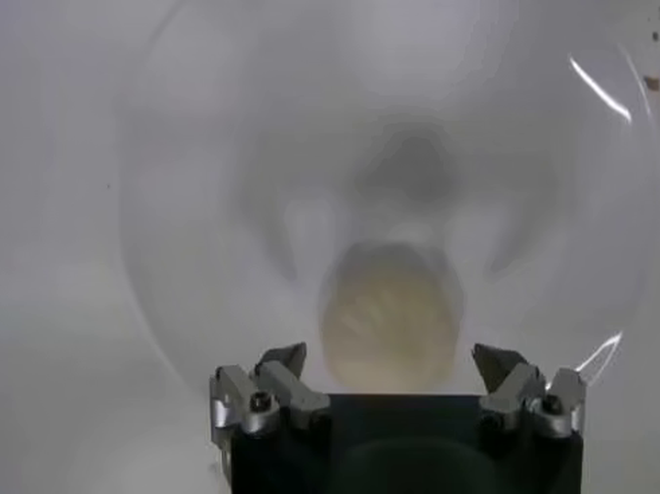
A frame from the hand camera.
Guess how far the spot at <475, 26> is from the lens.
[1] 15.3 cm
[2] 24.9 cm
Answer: [2]
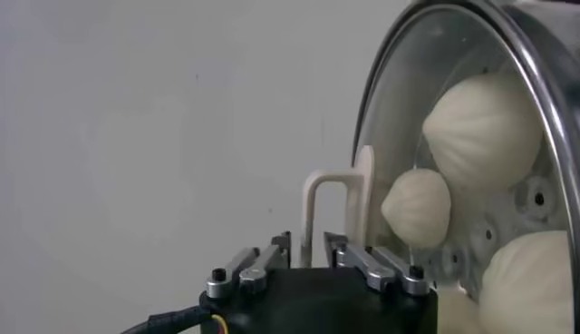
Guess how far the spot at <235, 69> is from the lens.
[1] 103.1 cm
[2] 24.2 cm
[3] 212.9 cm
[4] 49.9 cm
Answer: [4]
